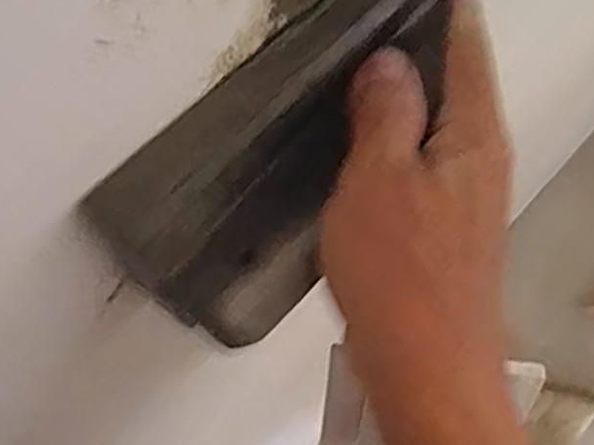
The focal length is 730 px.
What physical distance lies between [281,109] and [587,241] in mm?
1478

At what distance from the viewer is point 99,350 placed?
30.5cm

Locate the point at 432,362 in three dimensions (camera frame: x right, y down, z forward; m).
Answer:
(0.039, 0.040, 0.216)

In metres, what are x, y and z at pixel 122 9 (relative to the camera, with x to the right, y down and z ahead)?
(-0.043, -0.053, 0.177)

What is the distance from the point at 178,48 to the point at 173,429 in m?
0.326

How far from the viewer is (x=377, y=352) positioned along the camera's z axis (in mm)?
223

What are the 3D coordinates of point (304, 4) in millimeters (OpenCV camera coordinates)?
(2, -75, 246)

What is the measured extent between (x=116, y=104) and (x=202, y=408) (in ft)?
1.081

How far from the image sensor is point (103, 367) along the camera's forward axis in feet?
1.050

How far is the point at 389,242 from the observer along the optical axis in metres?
0.219

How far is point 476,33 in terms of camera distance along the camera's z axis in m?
0.260

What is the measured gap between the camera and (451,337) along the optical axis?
0.216 meters

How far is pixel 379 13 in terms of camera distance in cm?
25.5

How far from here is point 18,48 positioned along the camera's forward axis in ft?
0.534

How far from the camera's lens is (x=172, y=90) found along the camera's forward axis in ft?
0.716
